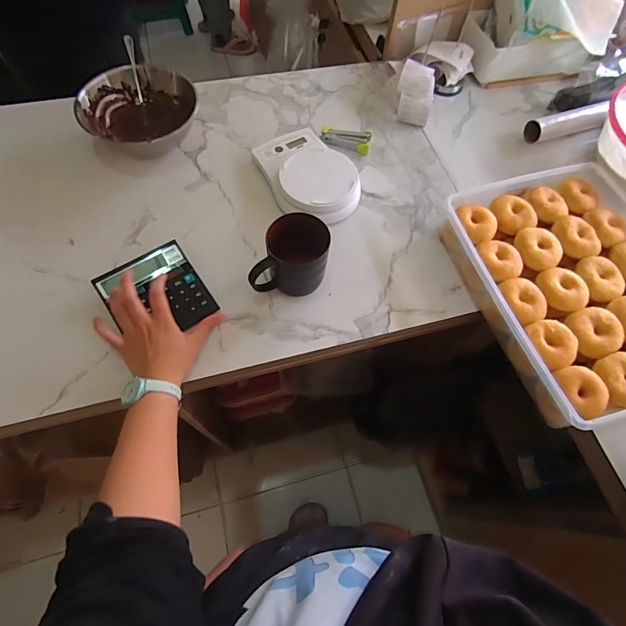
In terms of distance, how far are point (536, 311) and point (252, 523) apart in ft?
3.375

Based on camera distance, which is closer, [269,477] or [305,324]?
[305,324]

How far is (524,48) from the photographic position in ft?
2.360

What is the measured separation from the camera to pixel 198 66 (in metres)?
2.232

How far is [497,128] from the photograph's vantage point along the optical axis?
76.3 centimetres

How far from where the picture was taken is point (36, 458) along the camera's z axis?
3.223 feet

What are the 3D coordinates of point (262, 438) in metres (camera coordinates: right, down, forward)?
(-0.156, 0.391, 1.193)

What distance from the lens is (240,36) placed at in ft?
6.846

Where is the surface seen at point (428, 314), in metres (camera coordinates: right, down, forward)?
(0.170, 0.003, 0.563)

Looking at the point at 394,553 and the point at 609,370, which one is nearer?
the point at 394,553

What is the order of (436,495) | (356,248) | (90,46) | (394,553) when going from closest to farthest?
(394,553) → (356,248) → (90,46) → (436,495)

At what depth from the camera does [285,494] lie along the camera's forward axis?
3.981 ft

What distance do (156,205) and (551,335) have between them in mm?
604

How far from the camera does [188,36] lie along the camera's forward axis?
2.100 m

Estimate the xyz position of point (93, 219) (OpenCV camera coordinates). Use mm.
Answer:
(-343, -146, 599)

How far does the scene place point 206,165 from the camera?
661mm

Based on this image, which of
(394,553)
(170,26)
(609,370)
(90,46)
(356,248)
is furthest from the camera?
(170,26)

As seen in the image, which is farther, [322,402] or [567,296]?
[322,402]

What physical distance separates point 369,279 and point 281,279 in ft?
0.461

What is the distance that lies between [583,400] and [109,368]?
594mm

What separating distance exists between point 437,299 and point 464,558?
394 millimetres

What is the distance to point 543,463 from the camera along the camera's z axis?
78.4 cm

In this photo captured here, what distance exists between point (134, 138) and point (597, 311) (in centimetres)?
75.5
